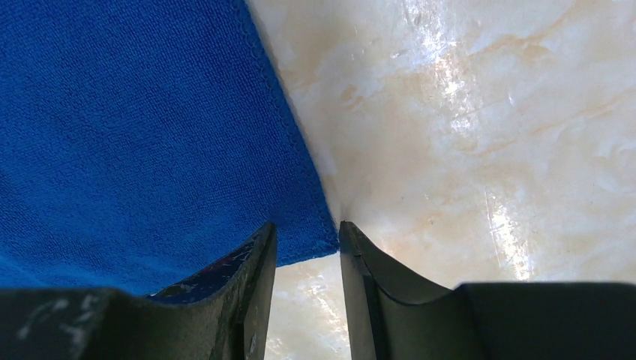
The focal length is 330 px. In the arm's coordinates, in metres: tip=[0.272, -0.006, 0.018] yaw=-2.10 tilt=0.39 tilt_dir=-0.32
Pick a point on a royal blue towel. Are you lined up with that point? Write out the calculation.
Royal blue towel: at (155, 159)
Spot straight below the gripper: (310, 223)
Offset right in the image ≈ -0.066 m
Offset up in the image ≈ 0.031 m
Image right, in the arm's axes = (cos(yaw), sin(yaw)) = (cos(-2.10), sin(-2.10)) = (-0.505, -0.863)
Image up, in the arm's axes = (-sin(yaw), cos(yaw)) = (0.863, -0.505)
Move = offset right × image right + offset up × image up = -0.066 × (-0.505, -0.863) + 0.031 × (0.863, -0.505) = (0.060, 0.041) m
Target = tip + move = (0.272, -0.006) + (0.060, 0.041) = (0.332, 0.035) m
Length of the move = √(0.060² + 0.041²) = 0.073 m
Lined up (within 0.02 m)? 0.073 ≥ 0.02, so no
